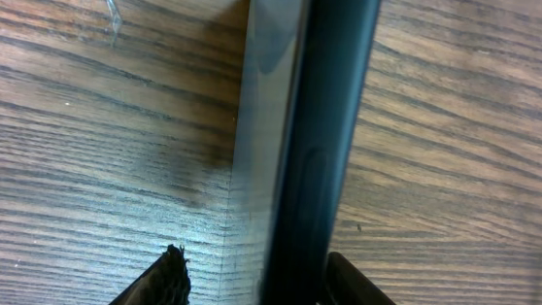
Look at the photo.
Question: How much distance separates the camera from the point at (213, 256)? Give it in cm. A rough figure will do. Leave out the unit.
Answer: 12

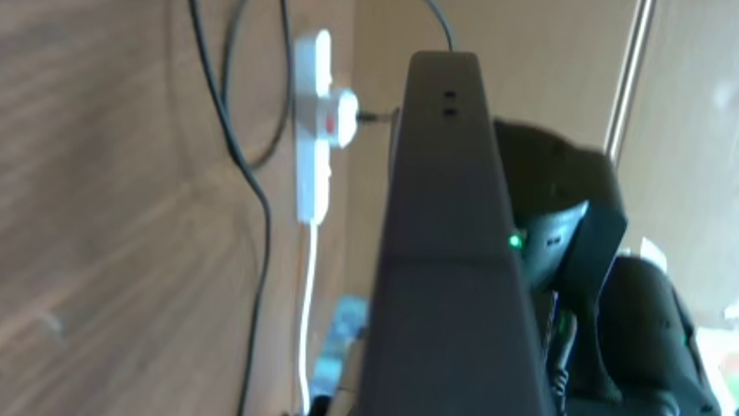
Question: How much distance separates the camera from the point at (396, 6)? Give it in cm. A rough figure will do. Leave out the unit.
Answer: 88

